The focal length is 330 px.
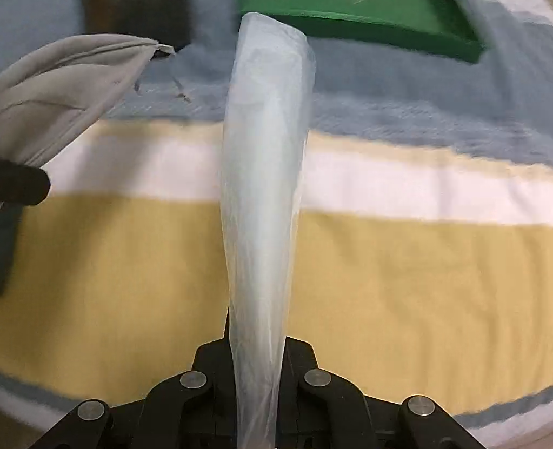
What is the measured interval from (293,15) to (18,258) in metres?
0.40

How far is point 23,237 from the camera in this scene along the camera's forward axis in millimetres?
265

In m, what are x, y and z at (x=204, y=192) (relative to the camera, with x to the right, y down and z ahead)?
(-0.063, -0.029, 0.288)

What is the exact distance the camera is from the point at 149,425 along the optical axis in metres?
0.06

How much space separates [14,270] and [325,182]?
0.31 metres

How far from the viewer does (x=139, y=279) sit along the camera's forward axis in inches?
10.26

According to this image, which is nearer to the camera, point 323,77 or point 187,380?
point 187,380

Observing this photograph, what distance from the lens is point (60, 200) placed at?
279mm

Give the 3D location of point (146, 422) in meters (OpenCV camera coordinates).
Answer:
(-0.027, 0.043, 0.059)

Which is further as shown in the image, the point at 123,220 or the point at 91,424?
the point at 123,220

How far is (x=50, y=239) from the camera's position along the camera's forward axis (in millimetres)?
267

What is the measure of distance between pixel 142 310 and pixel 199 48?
297 millimetres

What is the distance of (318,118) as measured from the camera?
31.1 cm

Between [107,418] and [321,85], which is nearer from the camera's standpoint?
[107,418]

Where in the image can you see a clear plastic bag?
(263,184)

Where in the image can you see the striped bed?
(436, 281)

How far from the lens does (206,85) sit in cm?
33.0

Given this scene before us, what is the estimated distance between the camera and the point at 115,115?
0.31 m

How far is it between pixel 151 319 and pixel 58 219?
0.14m
